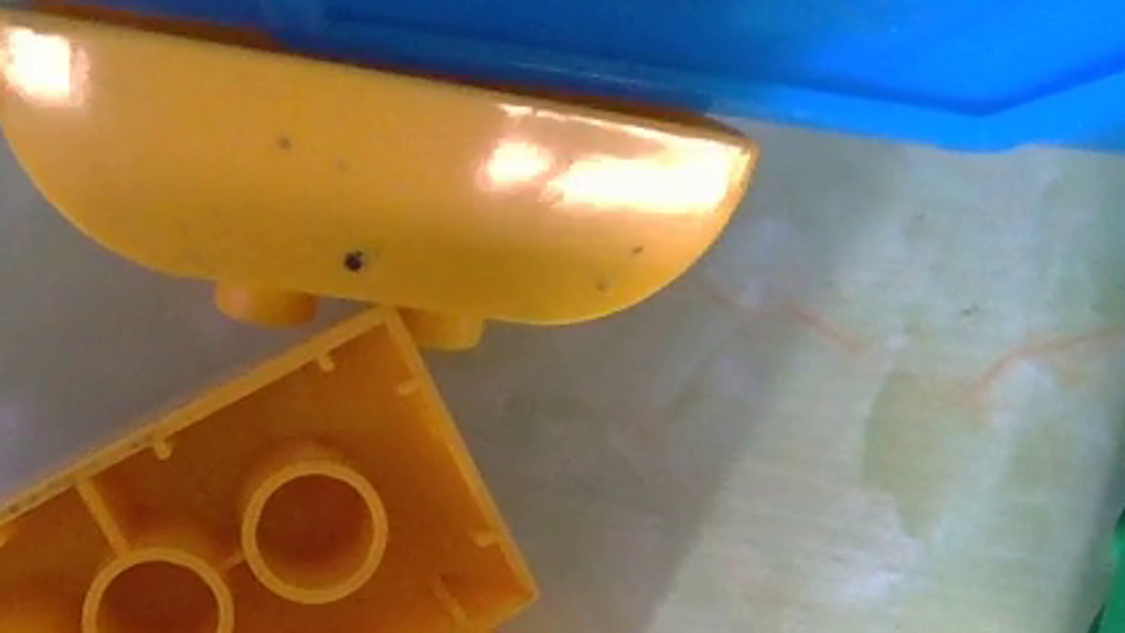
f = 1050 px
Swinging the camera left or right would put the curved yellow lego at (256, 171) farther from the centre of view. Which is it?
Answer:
Right.
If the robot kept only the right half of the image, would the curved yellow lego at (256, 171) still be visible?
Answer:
No.
